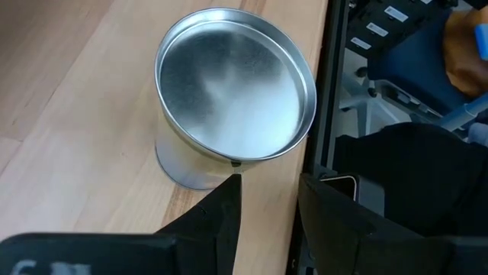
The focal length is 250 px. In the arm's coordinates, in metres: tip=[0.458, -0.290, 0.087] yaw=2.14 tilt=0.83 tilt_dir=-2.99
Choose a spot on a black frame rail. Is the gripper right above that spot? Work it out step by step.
Black frame rail: pixel (324, 91)
Spot straight below the gripper: (215, 206)
Error right in the image ≈ 0.101 m
Error up in the image ≈ 0.113 m
Image right, in the arm's axes = (cos(yaw), sin(yaw)) = (cos(2.14), sin(2.14)) = (-0.539, 0.842)
Image up, in the arm's axes = (-sin(yaw), cos(yaw)) = (-0.842, -0.539)
Move = error right · image right + error up · image up = 0.101 · (-0.539, 0.842) + 0.113 · (-0.842, -0.539) = (-0.150, 0.024) m
New position = tip + move = (0.458, -0.290) + (-0.150, 0.024) = (0.308, -0.266) m
Length of the move = √((-0.150)² + 0.024²) = 0.152 m
Lined up (within 0.02 m)? 0.152 ≥ 0.02, so no
